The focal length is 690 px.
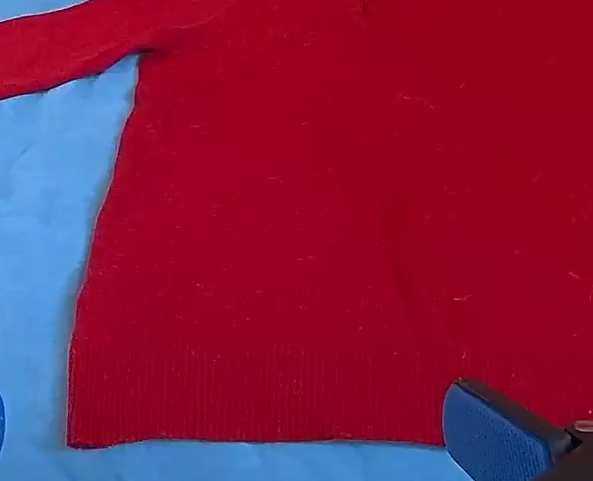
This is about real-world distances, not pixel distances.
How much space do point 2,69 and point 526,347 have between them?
47.7cm

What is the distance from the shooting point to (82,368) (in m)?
0.35

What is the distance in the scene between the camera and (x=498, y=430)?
0.384 ft

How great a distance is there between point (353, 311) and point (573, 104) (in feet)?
0.87

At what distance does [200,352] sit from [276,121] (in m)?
0.20

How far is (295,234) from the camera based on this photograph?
409mm

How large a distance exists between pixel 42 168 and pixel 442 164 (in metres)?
0.28

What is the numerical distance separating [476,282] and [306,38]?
28.0 cm

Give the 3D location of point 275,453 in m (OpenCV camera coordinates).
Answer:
(-0.009, 0.102, 0.316)

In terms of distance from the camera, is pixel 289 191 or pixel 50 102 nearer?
pixel 289 191

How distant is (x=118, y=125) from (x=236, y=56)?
11.7 centimetres

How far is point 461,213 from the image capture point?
1.362ft

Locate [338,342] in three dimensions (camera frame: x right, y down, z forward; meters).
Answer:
(0.023, 0.054, 0.357)

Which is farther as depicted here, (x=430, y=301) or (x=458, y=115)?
(x=458, y=115)

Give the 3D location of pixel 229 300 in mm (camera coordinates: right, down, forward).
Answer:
(-37, 33, 377)

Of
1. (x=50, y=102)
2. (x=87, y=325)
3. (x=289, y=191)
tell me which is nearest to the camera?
(x=87, y=325)

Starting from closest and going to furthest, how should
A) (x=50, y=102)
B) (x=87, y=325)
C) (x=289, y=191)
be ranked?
(x=87, y=325), (x=289, y=191), (x=50, y=102)

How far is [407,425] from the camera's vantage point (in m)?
0.32

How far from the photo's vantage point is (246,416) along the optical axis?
1.076 feet

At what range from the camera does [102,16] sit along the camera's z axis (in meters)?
0.59

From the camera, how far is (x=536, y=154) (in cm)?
45.2

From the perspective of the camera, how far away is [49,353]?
0.35 meters

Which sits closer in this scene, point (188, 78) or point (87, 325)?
point (87, 325)
